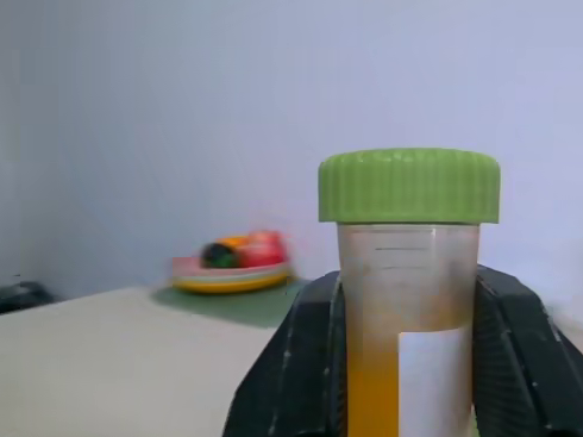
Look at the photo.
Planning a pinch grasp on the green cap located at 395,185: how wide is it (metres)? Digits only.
0.012
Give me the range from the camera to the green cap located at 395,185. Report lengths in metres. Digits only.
0.078
